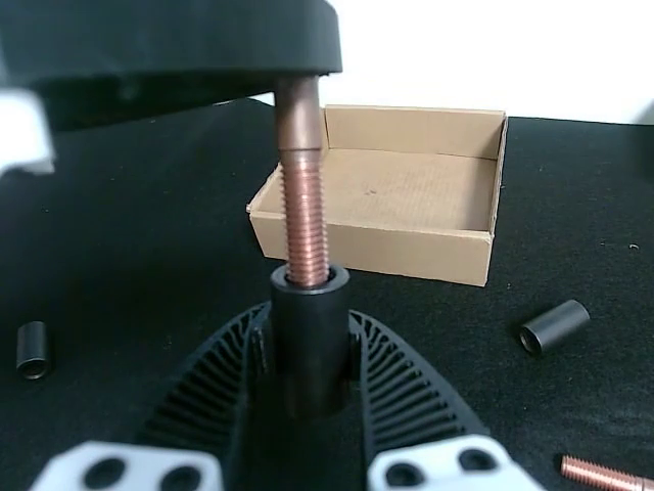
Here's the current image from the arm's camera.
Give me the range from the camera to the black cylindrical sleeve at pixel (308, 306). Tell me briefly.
0.109 meters or so.

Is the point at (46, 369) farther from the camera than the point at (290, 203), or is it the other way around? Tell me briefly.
The point at (46, 369), I'd say.

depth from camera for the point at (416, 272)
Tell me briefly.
Close to 0.292 meters.

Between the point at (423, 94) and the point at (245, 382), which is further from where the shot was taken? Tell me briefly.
The point at (423, 94), I'd say.

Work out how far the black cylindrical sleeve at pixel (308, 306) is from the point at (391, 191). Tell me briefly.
Around 0.266 meters, point to point.

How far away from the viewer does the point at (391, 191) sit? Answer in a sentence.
The depth is 0.363 meters.

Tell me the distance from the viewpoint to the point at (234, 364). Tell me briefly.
Roughly 0.105 meters.

